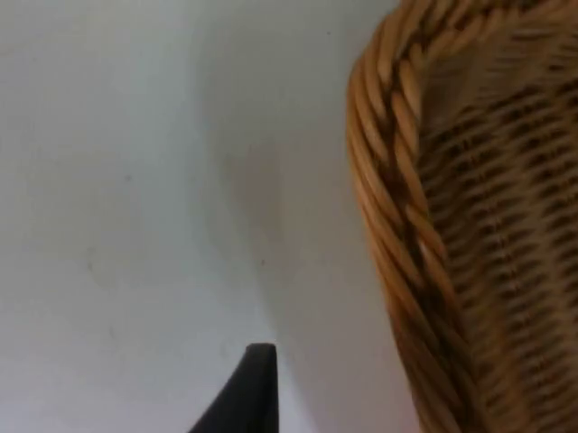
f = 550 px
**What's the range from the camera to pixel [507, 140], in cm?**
approx. 18.6 cm

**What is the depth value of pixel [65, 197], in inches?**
approx. 6.2 in

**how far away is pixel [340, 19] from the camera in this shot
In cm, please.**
approx. 18.1 cm

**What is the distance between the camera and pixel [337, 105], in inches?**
approx. 7.1 in

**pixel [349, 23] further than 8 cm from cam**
yes

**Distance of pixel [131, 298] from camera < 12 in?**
yes

